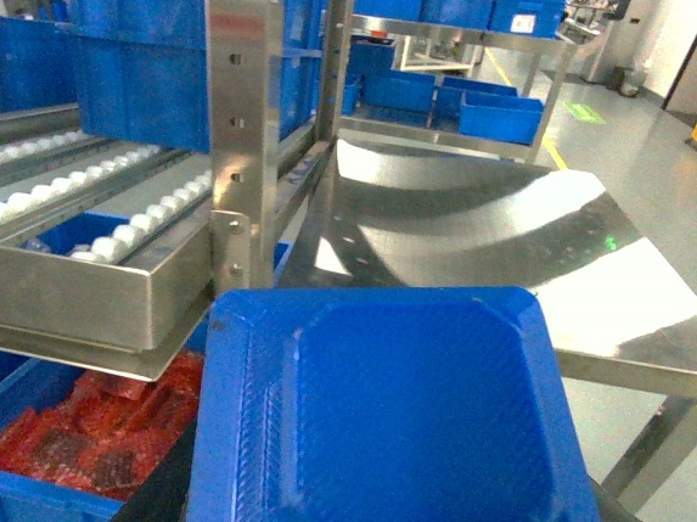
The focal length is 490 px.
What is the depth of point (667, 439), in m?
0.594
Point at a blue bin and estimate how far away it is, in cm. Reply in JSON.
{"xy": [4, 504], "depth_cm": 65.0}
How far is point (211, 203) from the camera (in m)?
0.499
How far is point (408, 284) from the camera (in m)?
0.615
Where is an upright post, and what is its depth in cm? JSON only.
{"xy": [241, 133], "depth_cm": 41.5}
